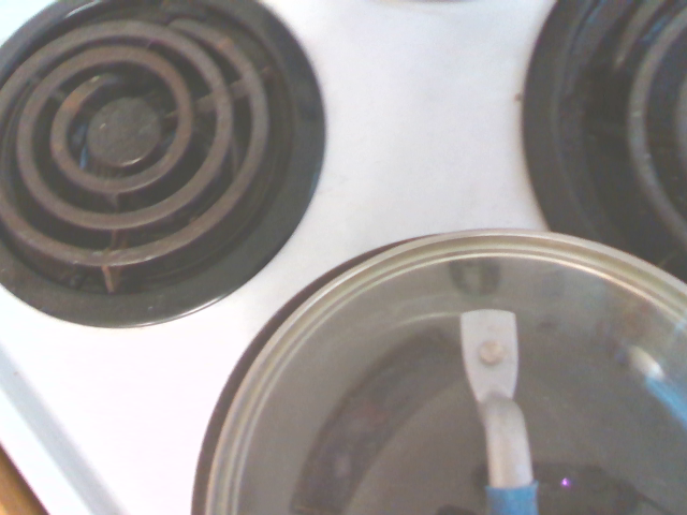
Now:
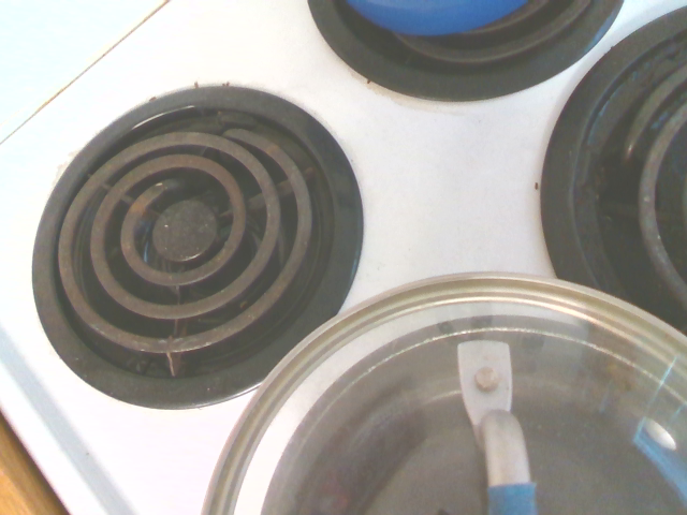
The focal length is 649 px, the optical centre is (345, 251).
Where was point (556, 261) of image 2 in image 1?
[537, 180]
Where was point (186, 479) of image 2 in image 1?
[124, 402]
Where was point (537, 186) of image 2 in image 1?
[519, 97]
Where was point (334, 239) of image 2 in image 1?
[293, 148]
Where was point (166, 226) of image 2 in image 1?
[103, 126]
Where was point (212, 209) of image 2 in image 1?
[156, 109]
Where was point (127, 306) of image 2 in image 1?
[58, 214]
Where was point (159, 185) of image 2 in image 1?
[95, 79]
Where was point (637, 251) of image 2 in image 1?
[620, 171]
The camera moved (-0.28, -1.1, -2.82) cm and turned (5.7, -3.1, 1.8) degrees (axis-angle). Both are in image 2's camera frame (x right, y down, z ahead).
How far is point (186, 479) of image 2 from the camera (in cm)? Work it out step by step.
In image 1: (124, 402)
Lens distortion: small
With the camera's turn undone = (124, 402) rotated by (-5.7, 3.1, -1.8) degrees = (163, 475)
Disparity in x = 163 − 186 = -23 px
Pixels from centre = 163 − 345 = -182 px
Depth = (focal length × move right − pixels from centre × move ahead) ÷ disparity = (649 × (-0.28) − (-182) × (-2.82)) ÷ (-23) = (-181.72 − 513.24) ÷ (-23) = -694.96 ÷ (-23) = 30.2 cm
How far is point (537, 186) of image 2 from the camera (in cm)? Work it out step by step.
In image 1: (519, 97)
Lens distortion: small
With the camera's turn undone = (519, 97) rotated by (-5.7, 3.1, -1.8) degrees = (550, 156)
Disparity in y = 156 − 186 = -30 px
Pixels from centre = 156 − 251 = -95 px
Depth = (focal length × move down − pixels from centre × move ahead) ÷ disparity = (649 × (-1.1) − (-95) × (-2.82)) ÷ (-30) = (-713.9 − 267.9) ÷ (-30) = -981.8 ÷ (-30) = 32.7 cm
